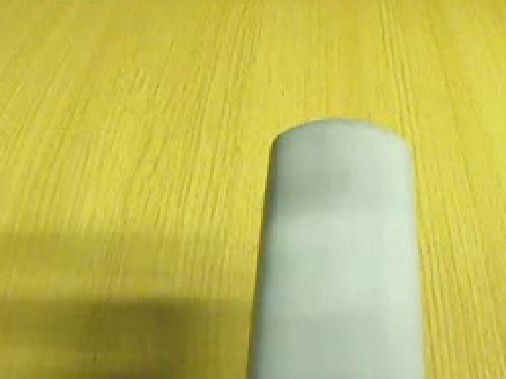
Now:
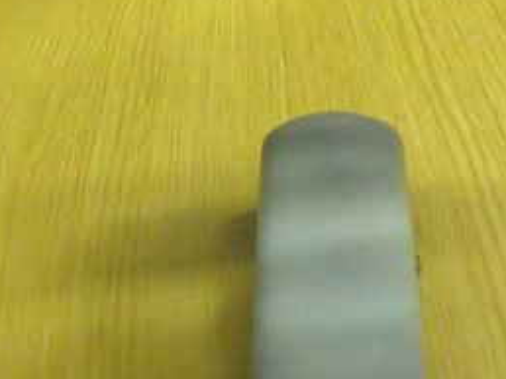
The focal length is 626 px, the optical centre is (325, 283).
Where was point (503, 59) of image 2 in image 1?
[467, 194]
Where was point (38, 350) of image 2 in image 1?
[149, 305]
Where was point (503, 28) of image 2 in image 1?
[472, 172]
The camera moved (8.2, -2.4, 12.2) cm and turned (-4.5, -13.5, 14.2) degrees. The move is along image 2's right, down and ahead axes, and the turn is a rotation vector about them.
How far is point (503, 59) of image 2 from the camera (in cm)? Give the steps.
Same point in image 1: (467, 194)
Lens distortion: too large to triangulate
Depth by eye ≈ 21.6 cm
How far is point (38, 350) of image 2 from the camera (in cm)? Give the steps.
Same point in image 1: (149, 305)
Lens distortion: too large to triangulate
Depth by eye ≈ 19.0 cm
